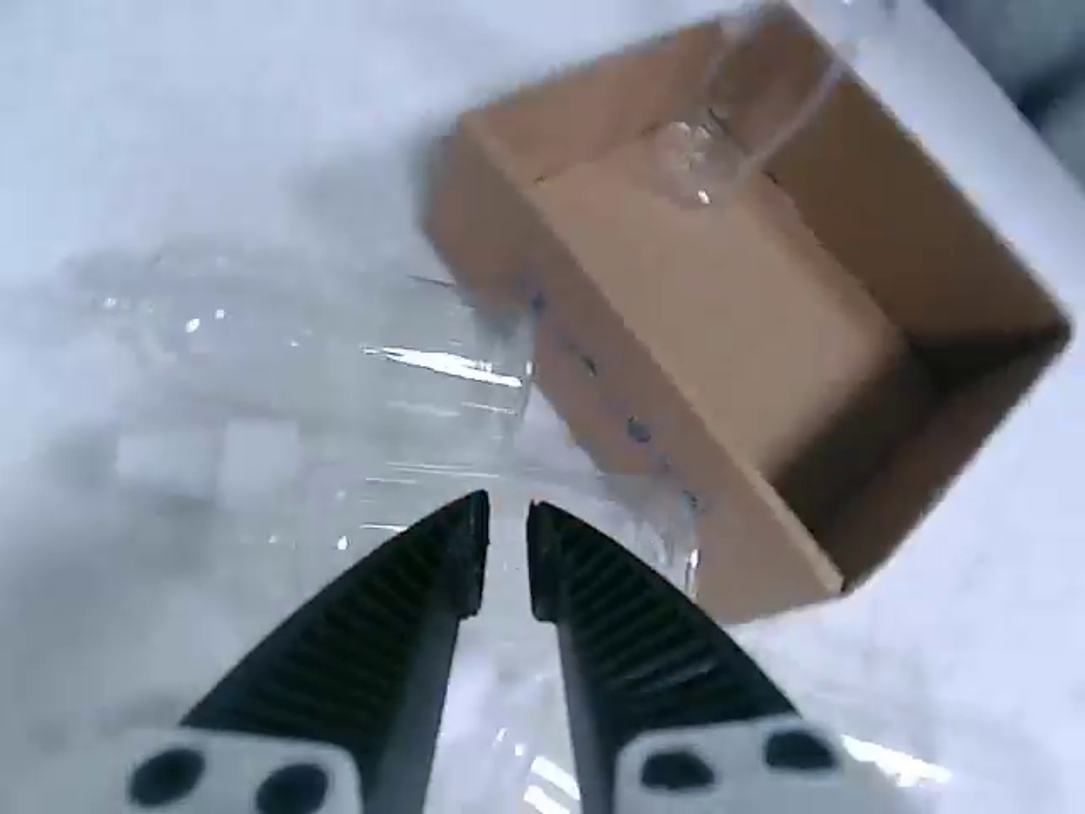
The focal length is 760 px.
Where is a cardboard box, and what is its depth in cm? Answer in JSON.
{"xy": [950, 324], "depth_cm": 30.1}
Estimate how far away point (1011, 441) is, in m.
0.329
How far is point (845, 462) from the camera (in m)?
0.285
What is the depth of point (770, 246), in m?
0.319
